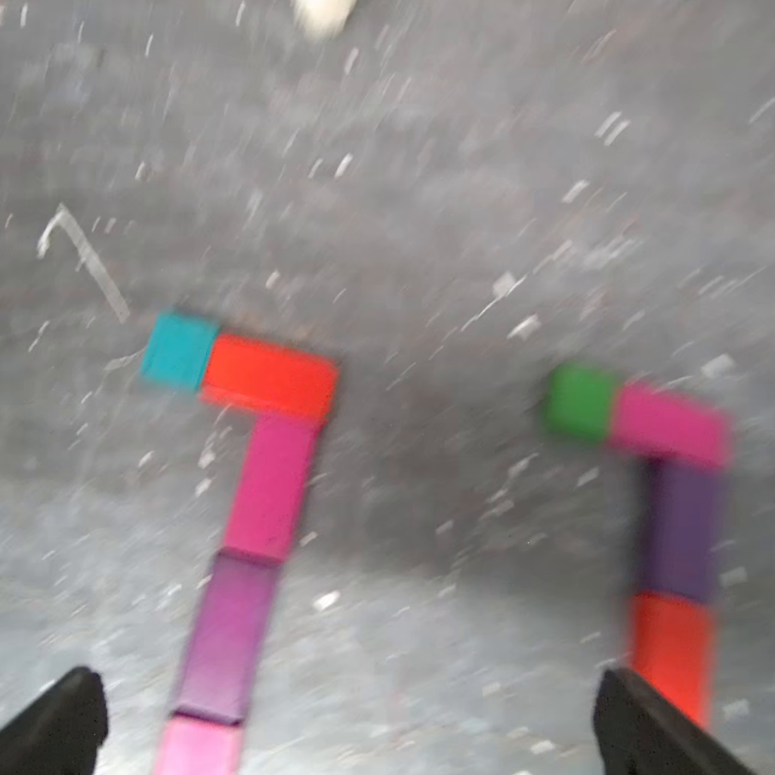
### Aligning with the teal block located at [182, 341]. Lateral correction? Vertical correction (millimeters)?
Left: 86 millimetres and up: 4 millimetres.

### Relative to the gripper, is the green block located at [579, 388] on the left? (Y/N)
N.

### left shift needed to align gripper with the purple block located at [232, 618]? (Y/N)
Y.

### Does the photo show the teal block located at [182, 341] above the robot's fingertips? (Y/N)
Y.

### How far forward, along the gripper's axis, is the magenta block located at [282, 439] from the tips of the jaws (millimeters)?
About 141 millimetres.

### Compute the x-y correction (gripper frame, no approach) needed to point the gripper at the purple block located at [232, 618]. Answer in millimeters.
Left: 56 millimetres and down: 87 millimetres.

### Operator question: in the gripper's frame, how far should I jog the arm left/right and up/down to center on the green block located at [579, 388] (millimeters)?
Right: 109 millimetres and down: 21 millimetres.

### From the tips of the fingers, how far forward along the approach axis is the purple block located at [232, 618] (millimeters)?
About 93 millimetres.

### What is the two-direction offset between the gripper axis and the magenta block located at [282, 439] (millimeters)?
Left: 38 millimetres and down: 33 millimetres.

